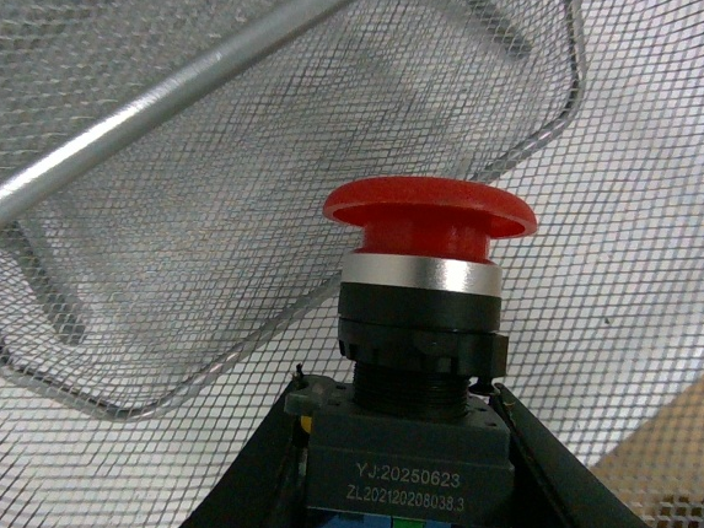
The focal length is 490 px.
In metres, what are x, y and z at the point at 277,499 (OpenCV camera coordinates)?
(-0.010, 0.032, 0.065)

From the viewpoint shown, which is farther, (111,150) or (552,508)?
(111,150)

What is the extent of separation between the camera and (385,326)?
7.8cm

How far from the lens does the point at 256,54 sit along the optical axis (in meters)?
0.089

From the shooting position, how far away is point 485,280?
0.080 meters

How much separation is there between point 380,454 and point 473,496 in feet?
0.049

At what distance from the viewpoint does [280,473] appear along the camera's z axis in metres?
0.069

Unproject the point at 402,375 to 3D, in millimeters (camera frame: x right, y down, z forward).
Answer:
(8, 18, 77)

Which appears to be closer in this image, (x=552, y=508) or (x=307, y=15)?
(x=552, y=508)

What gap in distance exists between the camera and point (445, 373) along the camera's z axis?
0.251ft

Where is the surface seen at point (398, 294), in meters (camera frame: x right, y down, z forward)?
(0.007, 0.005, 0.078)

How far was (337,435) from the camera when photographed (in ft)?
0.241

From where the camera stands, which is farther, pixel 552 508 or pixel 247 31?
pixel 247 31

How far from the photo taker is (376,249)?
82mm

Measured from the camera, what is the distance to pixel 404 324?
0.077 m

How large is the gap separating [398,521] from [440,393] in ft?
0.066

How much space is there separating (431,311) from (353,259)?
1.6 centimetres

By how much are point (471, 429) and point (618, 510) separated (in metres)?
0.021

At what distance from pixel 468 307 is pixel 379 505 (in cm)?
3.3

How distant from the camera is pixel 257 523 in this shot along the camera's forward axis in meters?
0.061
